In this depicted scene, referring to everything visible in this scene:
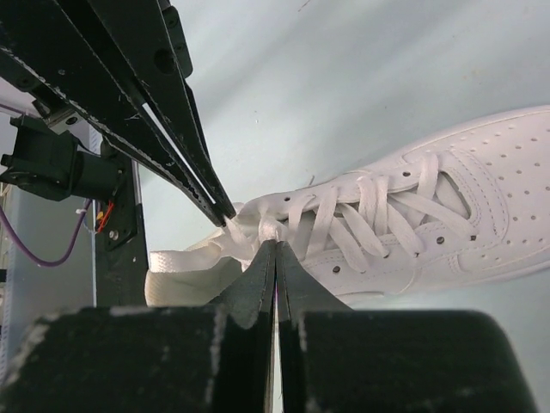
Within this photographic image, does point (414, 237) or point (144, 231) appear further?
point (144, 231)

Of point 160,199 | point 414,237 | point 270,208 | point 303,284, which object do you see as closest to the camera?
point 303,284

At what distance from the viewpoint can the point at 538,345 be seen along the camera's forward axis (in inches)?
7.25

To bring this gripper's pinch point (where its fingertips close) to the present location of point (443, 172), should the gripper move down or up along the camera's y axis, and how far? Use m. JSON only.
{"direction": "up", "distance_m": 0.035}

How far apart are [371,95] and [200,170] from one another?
187 mm

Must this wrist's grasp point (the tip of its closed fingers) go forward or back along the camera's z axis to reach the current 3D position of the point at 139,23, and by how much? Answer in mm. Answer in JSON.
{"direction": "back", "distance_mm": 37}

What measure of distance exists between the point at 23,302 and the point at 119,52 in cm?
72.0

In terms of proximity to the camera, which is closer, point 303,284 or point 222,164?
point 303,284

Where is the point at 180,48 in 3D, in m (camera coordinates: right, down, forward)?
(-0.048, -0.079, 0.165)

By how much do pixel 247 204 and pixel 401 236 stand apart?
0.08m

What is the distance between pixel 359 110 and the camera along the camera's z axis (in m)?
0.28

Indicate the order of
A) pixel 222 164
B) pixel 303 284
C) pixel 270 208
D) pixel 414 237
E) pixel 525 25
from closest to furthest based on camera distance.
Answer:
pixel 303 284, pixel 414 237, pixel 270 208, pixel 525 25, pixel 222 164

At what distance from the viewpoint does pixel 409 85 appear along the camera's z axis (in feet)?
0.86

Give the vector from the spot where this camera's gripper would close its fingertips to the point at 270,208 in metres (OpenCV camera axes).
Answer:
(-0.003, -0.017, 0.032)

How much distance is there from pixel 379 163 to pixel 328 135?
101 millimetres

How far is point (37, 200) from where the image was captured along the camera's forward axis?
70.4 centimetres

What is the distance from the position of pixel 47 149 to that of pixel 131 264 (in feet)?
0.56

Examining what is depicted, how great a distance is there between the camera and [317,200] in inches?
6.98

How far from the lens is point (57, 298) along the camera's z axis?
1.819ft

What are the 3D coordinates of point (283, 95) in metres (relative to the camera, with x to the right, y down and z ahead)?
(0.005, -0.114, 0.342)

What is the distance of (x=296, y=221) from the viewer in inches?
6.74

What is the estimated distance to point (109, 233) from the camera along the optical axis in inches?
18.79

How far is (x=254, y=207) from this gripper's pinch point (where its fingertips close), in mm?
38

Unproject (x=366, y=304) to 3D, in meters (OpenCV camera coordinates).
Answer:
(0.064, 0.070, 0.246)

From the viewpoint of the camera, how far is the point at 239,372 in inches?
1.91

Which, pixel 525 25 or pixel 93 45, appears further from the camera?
pixel 525 25

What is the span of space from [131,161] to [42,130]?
0.12 meters
